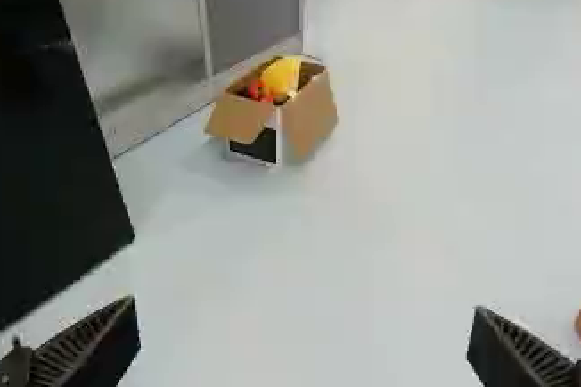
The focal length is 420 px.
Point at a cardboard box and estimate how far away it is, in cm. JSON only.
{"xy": [261, 131], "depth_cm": 166.1}
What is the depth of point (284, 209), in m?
1.57
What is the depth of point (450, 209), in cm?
159.9
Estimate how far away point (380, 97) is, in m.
2.33
